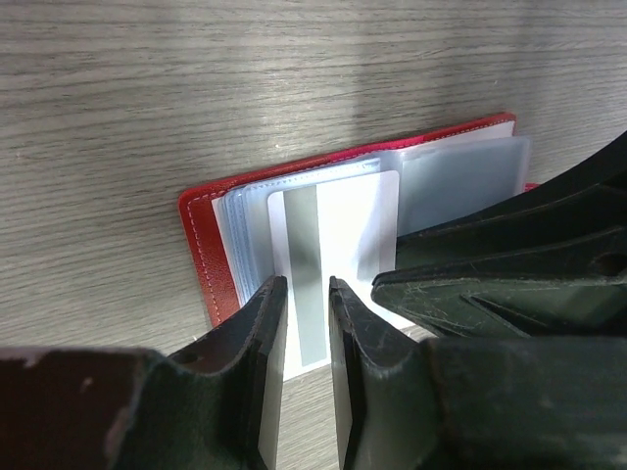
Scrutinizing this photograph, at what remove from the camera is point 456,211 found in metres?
0.18

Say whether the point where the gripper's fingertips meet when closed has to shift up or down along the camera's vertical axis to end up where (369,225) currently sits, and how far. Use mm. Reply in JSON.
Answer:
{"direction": "up", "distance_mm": 23}

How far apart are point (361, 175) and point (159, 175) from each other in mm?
73

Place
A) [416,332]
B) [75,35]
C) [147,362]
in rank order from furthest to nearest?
[416,332], [75,35], [147,362]

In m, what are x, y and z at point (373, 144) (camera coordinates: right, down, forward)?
(0.024, -0.037, 0.153)

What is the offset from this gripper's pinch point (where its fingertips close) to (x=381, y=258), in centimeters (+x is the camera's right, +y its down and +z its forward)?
(3.3, -0.9, 2.1)

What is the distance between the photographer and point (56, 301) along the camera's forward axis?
125 mm

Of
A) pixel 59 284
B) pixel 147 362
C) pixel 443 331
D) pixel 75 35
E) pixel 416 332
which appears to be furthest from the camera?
pixel 416 332

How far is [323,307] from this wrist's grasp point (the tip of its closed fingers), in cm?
2.6

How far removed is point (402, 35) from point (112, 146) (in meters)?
0.11

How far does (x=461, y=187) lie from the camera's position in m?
0.17

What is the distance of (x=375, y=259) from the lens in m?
0.17

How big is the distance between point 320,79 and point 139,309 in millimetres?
105

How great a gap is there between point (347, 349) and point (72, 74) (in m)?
0.10

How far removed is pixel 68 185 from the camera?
4.41 inches

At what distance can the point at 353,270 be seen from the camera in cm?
16.7

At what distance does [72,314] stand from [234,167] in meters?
0.07

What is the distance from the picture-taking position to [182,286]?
0.472 ft

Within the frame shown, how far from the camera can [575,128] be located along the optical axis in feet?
0.69

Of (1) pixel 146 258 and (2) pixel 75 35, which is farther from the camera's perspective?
(1) pixel 146 258

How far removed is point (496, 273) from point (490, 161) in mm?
68

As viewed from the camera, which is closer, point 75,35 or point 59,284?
point 75,35

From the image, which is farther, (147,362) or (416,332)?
(416,332)

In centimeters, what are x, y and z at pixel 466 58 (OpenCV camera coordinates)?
(6.3, -7.3, 15.7)

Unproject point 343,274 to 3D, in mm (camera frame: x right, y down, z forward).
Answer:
(12, 16, 166)

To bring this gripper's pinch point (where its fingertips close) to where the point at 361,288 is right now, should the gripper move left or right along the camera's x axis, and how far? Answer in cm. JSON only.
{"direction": "right", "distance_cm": 2.4}

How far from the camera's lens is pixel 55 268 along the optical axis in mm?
121
